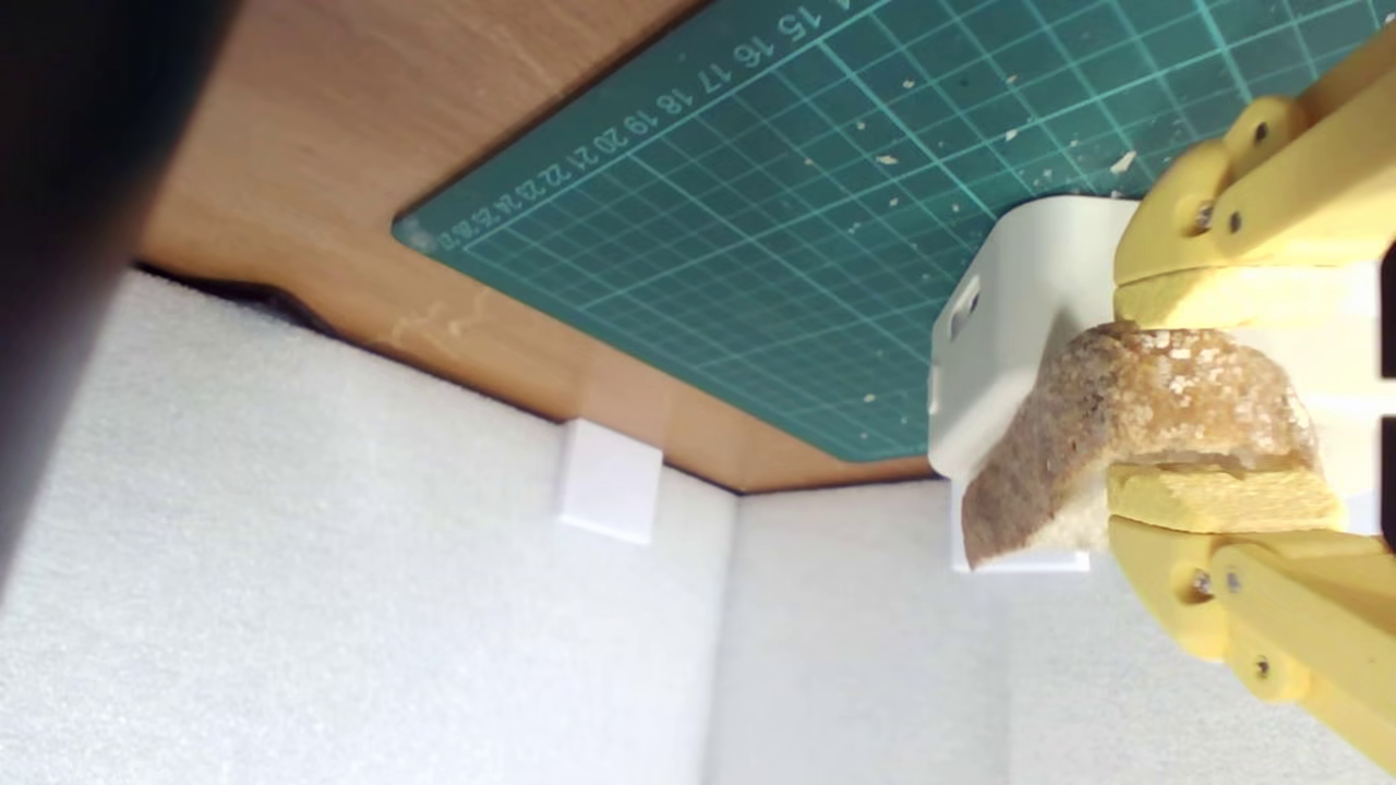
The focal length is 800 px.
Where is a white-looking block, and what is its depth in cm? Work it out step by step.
Pixel: (608, 481)
Edge pixels: (601, 533), (615, 432)
Span in pixels = sqrt((615 - 601)^2 + (533 - 432)^2) = 102 px
True span ≈ 6.3 cm
Depth = focal length * true span / span in pixels = 800 * 6.3 / 102 = 49.4 cm
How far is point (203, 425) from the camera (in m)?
0.360
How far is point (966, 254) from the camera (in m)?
0.263
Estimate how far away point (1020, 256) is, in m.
0.231
